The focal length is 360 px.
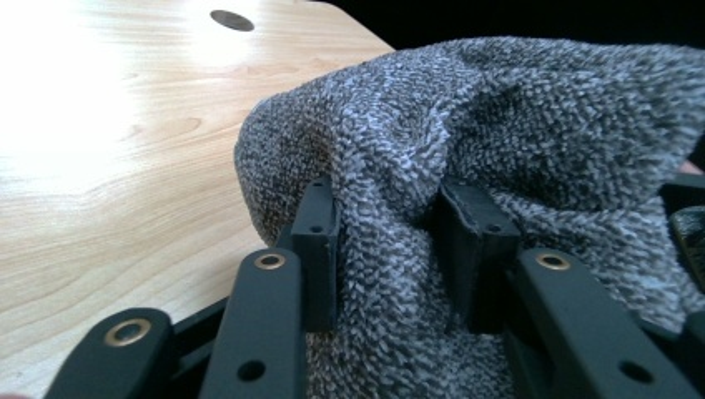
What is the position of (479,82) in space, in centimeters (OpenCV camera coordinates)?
(3.5, -3.2, 9.8)

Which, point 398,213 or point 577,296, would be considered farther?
point 398,213

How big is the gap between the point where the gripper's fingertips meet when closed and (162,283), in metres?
0.122

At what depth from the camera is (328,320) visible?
3.24 inches

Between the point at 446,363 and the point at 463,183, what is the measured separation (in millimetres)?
45

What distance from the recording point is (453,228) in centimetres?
8.6

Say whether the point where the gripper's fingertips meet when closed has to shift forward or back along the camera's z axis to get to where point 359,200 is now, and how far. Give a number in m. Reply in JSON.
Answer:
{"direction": "back", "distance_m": 0.024}

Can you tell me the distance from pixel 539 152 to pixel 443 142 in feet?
0.077

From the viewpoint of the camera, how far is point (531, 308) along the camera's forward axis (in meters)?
0.065

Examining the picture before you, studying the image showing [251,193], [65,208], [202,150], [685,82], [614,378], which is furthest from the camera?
[202,150]

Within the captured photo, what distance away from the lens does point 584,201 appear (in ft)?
0.278

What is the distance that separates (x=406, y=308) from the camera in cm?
8.0

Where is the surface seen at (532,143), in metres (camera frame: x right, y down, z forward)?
(0.045, -0.014, 0.090)

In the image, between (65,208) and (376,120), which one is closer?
(376,120)

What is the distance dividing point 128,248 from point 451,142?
0.165 meters

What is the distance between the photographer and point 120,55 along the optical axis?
28.5 centimetres

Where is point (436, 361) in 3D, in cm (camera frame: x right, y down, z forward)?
(1.9, 3.6, 8.1)

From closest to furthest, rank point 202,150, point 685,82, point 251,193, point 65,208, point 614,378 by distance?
point 614,378 < point 685,82 < point 251,193 < point 65,208 < point 202,150

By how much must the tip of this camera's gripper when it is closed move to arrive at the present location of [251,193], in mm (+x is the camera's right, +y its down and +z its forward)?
(-48, -10, 26)

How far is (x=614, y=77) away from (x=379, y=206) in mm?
63

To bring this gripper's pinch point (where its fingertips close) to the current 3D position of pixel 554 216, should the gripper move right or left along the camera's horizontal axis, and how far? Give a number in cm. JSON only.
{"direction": "right", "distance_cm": 3.9}

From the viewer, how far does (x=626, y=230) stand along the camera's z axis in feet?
0.260

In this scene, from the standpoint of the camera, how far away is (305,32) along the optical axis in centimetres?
47.2

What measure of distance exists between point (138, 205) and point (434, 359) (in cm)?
18.2

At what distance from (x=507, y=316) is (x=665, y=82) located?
6.3 cm

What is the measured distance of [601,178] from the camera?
8.3 cm

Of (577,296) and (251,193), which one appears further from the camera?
(251,193)
